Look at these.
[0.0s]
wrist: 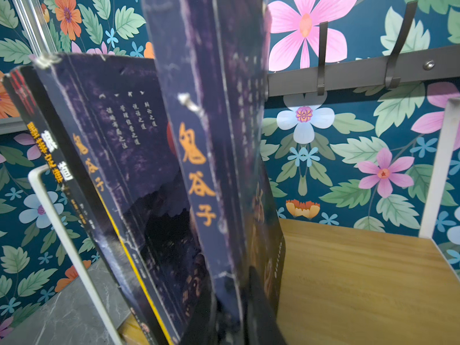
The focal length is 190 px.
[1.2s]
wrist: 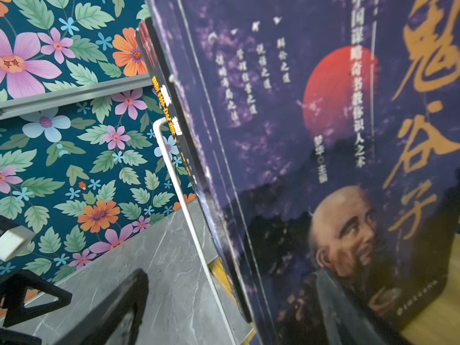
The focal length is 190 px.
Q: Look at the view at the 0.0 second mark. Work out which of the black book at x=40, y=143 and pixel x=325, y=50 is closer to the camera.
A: The black book at x=40, y=143.
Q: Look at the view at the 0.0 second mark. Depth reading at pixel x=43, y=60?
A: 8.3 cm.
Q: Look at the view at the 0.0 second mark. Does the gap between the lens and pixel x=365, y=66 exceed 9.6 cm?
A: Yes.
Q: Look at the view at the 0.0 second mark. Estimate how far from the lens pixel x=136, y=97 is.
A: 11.2 cm.
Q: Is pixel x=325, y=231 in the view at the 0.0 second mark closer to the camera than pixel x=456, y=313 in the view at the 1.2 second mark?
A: No.
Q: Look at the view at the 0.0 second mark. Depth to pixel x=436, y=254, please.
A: 21.1 cm.
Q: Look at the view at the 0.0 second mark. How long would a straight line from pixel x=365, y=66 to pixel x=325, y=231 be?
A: 20.1 cm.
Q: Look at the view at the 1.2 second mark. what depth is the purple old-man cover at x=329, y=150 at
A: 10.4 cm.
